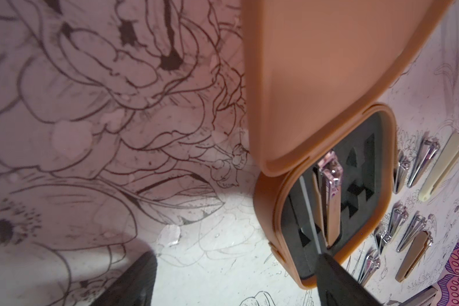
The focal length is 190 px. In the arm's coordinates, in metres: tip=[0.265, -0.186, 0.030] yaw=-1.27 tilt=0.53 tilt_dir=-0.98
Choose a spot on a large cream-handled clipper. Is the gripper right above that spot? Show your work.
Large cream-handled clipper: pixel (457, 146)
Going straight down, the gripper lands at: (219, 236)
Error right in the picture ≈ 0.312 m
Error up in the picture ≈ 0.010 m
Picture right, in the arm's axes = (cos(yaw), sin(yaw)) = (cos(-1.27), sin(-1.27)) = (0.296, -0.955)
Picture up, in the arm's axes = (-sin(yaw), cos(yaw)) = (0.955, 0.296)
Move = error right × picture right + error up × picture up = 0.312 × (0.296, -0.955) + 0.010 × (0.955, 0.296) = (0.102, -0.295) m
Goal = tip + move = (0.265, -0.186) + (0.102, -0.295) = (0.367, -0.481) m
Length of the move = √(0.102² + (-0.295)²) = 0.312 m
Lined up (within 0.02 m)? 0.312 ≥ 0.02, so no
